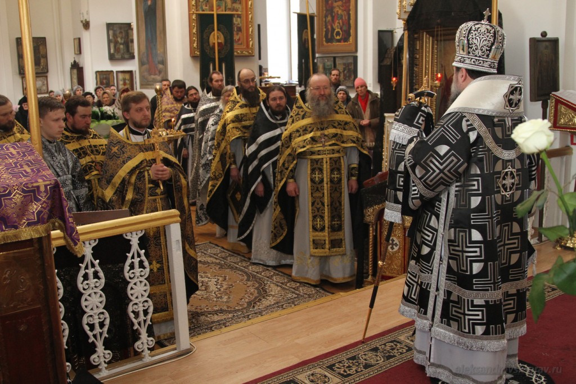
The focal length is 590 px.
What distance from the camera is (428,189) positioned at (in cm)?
269

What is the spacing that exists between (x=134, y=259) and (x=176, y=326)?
48 cm

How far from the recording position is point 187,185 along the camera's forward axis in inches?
170

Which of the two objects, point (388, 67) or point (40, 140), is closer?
point (40, 140)

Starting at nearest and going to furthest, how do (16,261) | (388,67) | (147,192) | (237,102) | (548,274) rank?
1. (548,274)
2. (16,261)
3. (147,192)
4. (237,102)
5. (388,67)

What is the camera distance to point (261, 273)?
5723 millimetres

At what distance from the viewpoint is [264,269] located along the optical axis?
19.2ft

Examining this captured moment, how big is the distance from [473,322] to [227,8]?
926 centimetres

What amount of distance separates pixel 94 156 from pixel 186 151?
4.05 metres

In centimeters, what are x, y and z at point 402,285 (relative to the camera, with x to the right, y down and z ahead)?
(85, 70, 441)

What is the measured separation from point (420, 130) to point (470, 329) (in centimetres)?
97

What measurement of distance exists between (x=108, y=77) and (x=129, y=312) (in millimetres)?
15171

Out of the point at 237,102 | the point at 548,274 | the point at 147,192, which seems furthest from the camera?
the point at 237,102

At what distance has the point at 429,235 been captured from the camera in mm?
2797

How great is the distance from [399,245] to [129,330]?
245cm

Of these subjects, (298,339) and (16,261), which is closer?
(16,261)

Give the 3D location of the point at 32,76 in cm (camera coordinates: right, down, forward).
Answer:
(-114, -51, 264)

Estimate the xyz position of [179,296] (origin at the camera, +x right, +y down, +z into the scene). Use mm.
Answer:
(-613, 589, 3338)

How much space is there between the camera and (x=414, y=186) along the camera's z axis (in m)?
2.78

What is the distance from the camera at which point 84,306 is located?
3.05 m

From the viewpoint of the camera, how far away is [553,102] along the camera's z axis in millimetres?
5188

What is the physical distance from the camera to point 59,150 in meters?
3.75

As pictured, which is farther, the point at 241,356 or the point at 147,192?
the point at 147,192
